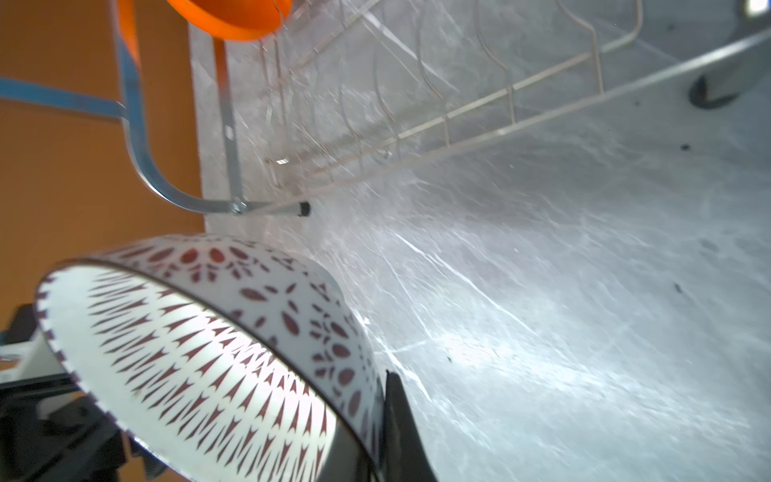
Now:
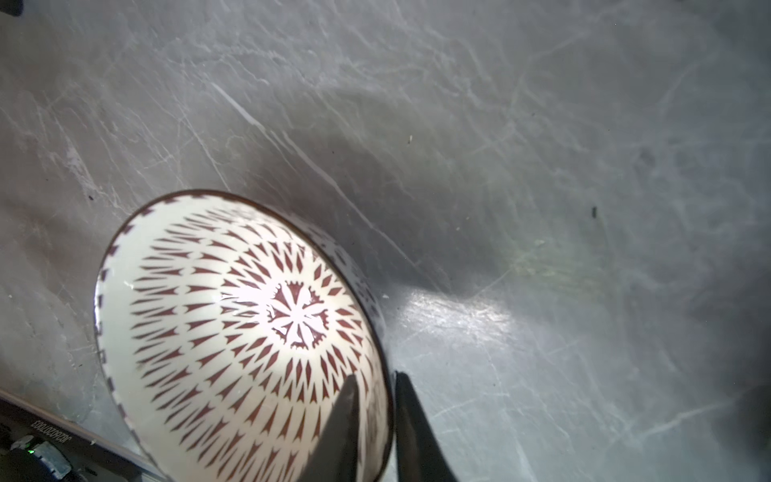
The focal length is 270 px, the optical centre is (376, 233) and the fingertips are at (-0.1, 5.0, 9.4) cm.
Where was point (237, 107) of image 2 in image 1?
[409, 244]
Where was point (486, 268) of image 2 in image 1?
[595, 335]
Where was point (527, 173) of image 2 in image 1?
[608, 264]
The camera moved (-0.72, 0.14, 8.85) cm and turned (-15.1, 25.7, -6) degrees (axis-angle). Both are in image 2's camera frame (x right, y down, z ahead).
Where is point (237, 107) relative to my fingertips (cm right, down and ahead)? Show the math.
Same point in image 1: (409, 244)
Lens distortion: small, but non-square pixels can throw off triangulation
Depth by eye ≈ 12.7 cm
Right of the camera ≈ -6.5 cm
Down from the camera ≈ -5.6 cm
Offset = (right, down, depth) - fingertips = (-6.5, -5.6, 12.7) - (-0.1, 5.0, 9.4) = (-6.4, -10.6, 3.3) cm
Would the fingertips close on that exact spot? no
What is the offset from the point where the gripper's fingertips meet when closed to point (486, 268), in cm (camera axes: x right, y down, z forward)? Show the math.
Same point in image 1: (595, 335)
Lens distortion: small
Without the rotation = (595, 335) rotated by (15.1, -25.7, 6) degrees = (428, 258)
Parallax in x = 428 - 486 = -58 px
Pixels from centre = 428 - 376 = 52 px
Depth = (focal length · move right - pixels from centre · move ahead) / parallax = (270 · (-0.72) - 52 · 8.85) / (-58) = (-194.4 - 460.2) / (-58) = -654.6 / (-58) = 11.3 cm
Right of the camera = (x - centre x) · depth / focal length = (486 - 376) · 11.3 / 270 = 4.6 cm
Down from the camera = (y - centre y) · depth / focal length = (268 - 233) · 11.3 / 270 = 1.5 cm
Offset = (right, down, depth) - fingertips = (4.6, 1.5, 11.3) - (-0.1, 5.0, 9.4) = (4.7, -3.5, 1.9) cm
Would the fingertips close on that exact spot? no
